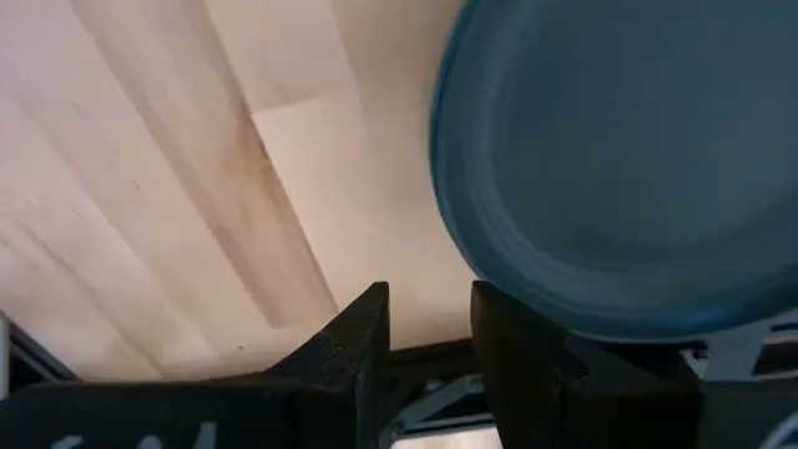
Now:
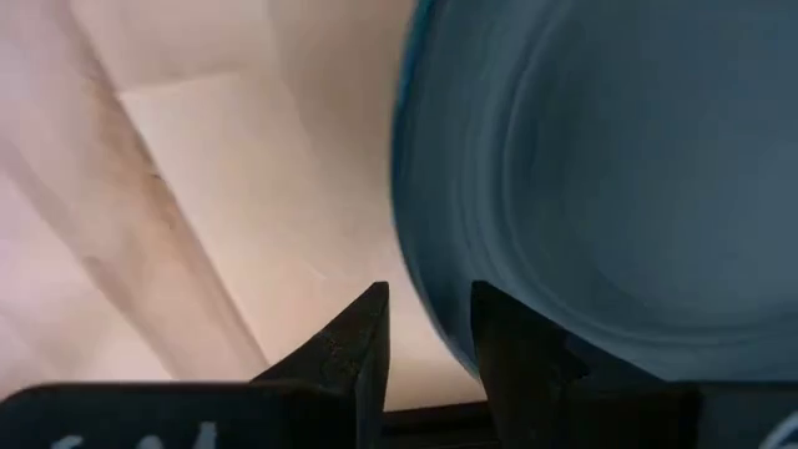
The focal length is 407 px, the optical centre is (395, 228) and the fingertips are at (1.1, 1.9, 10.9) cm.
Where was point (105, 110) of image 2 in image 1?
[242, 126]
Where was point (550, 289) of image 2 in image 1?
[540, 233]
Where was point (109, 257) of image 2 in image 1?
[231, 226]
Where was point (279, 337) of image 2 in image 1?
[345, 281]
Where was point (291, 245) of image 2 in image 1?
[357, 210]
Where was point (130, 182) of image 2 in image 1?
[251, 173]
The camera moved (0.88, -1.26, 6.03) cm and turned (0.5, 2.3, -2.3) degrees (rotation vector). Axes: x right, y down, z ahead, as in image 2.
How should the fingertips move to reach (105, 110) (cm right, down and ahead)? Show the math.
Match in image 1: (242, 126)
Lens distortion: small
With the camera's turn undone = (242, 126) rotated by (-0.5, -2.3, 2.3) degrees = (228, 122)
Shift in x = 228 - 105 = 123 px
Pixels from centre = 228 - 395 = -167 px
Depth = (focal length * move right - pixels from centre * move ahead) / shift = (407 * 0.88 - (-167) * 6.03) / 123 = (358.16 - (-1007.01)) / 123 = 1365.17 / 123 = 11.1 cm
Right of the camera = (x - centre x) * depth / focal length = (105 - 395) * 11.1 / 407 = -7.9 cm
Down from the camera = (y - centre y) * depth / focal length = (110 - 228) * 11.1 / 407 = -3.2 cm
From the fingertips = (right, down, depth) - fingertips = (-7.9, -3.2, 11.1) - (1.1, 1.9, 10.9) = (-9.0, -5.1, 0.2) cm
Is that point where the fingertips would close? no
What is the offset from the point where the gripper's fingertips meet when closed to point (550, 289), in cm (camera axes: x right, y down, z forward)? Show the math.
Match in image 1: (540, 233)
Lens distortion: small
With the camera's turn undone = (540, 233) rotated by (-0.5, -2.3, 2.3) degrees = (521, 242)
Shift in y = 242 - 289 = -47 px
Pixels from centre = 242 - 228 = 14 px
Depth = (focal length * move down - pixels from centre * move ahead) / shift = (407 * (-1.26) - 14 * 6.03) / (-47) = (-512.82 - 84.42) / (-47) = -597.24 / (-47) = 12.7 cm
Right of the camera = (x - centre x) * depth / focal length = (550 - 395) * 12.7 / 407 = 4.8 cm
Down from the camera = (y - centre y) * depth / focal length = (289 - 228) * 12.7 / 407 = 1.9 cm
From the fingertips = (right, down, depth) - fingertips = (4.8, 1.9, 12.7) - (1.1, 1.9, 10.9) = (3.7, 0.0, 1.8) cm
Is that point where the fingertips would close? no
